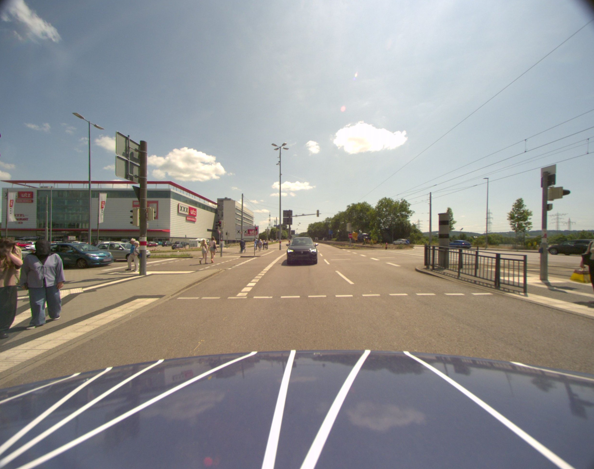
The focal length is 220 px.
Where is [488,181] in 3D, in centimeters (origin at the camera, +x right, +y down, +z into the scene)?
(3336, -923, 3900)

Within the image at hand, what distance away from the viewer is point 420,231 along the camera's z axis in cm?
6424

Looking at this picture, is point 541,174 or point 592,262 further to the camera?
point 541,174

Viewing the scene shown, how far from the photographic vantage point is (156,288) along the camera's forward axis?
7319 mm

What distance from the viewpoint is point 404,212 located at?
67450 mm

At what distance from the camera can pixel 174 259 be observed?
716 inches

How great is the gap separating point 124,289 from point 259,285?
4.79 meters

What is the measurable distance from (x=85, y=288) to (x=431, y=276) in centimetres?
1281

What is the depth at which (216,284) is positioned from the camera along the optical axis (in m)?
8.22

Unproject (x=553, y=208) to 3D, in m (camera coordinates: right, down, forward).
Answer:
(8.08, -0.81, 7.07)

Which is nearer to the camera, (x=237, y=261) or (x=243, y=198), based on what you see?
(x=237, y=261)

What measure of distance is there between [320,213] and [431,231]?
3152 centimetres

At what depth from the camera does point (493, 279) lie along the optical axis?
757 cm

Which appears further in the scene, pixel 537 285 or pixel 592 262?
pixel 537 285

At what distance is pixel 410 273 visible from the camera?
363 inches

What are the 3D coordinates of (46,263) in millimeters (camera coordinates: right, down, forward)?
(-4854, 568, 4174)

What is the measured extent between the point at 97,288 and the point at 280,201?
23567mm

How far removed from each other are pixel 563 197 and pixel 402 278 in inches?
211

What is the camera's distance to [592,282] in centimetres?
466

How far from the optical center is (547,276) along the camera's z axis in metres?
8.37

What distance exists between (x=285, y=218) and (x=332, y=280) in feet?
95.5

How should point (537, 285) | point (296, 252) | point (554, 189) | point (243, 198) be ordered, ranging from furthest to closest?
point (243, 198), point (296, 252), point (554, 189), point (537, 285)

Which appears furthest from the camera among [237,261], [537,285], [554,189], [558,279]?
[237,261]
